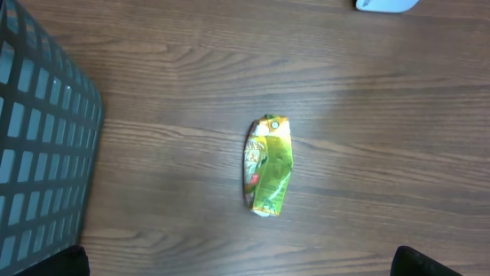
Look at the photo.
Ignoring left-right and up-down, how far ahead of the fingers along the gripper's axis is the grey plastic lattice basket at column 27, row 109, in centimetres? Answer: 15.3
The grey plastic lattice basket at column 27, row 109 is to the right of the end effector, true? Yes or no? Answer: No
